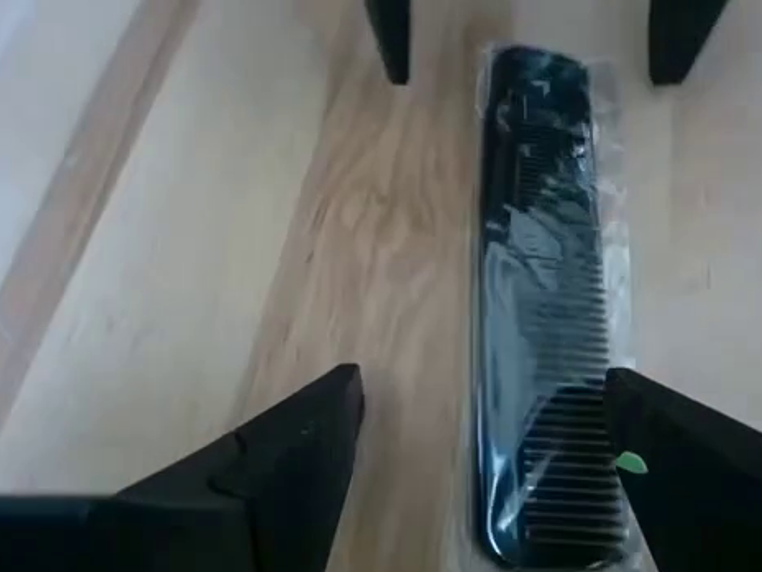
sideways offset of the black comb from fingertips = Right by 1 centimetre
